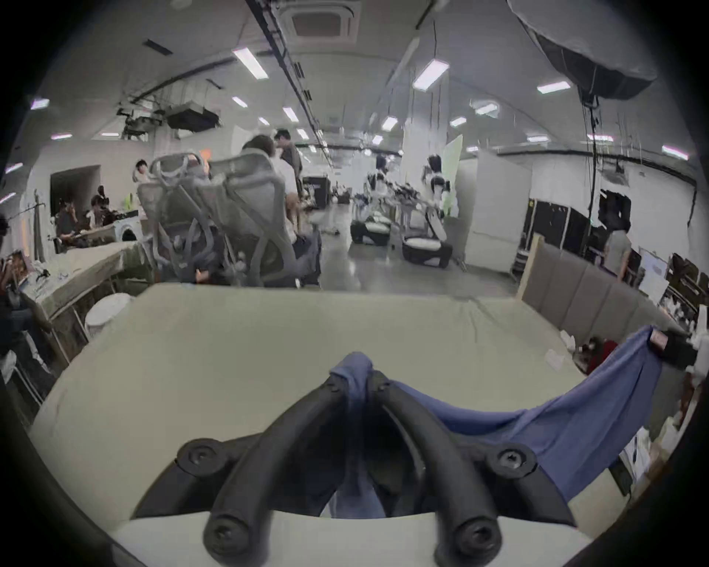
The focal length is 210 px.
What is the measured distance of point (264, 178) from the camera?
0.701 m

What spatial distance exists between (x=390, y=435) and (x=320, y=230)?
435.8cm

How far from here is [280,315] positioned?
0.677 meters

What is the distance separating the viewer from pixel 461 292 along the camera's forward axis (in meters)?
2.170

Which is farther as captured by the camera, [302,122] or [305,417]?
[302,122]

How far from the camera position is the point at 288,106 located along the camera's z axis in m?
4.917

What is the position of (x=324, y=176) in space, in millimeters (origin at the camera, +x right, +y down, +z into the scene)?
(-1036, -3586, 6352)

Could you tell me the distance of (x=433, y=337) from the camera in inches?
25.39

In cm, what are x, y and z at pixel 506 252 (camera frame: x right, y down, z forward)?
(240.0, -50.1, 275.8)

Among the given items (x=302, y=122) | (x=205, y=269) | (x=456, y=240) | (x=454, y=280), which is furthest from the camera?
(x=302, y=122)

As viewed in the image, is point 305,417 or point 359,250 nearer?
point 305,417

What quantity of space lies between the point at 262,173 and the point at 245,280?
55.1 centimetres

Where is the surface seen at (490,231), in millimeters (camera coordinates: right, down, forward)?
(2009, -790, 2662)

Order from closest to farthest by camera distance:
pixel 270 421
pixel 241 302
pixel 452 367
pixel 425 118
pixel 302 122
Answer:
pixel 270 421, pixel 452 367, pixel 241 302, pixel 425 118, pixel 302 122

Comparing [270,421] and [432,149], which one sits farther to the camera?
[432,149]

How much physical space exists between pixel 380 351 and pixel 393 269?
2103 mm

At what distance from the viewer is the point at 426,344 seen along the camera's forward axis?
612 mm

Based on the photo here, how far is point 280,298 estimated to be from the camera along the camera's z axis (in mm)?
778

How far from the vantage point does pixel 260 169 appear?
69.4cm

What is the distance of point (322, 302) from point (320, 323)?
0.138m

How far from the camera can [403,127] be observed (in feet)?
16.174

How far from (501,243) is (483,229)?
1.334ft

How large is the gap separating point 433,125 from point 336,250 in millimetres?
4465
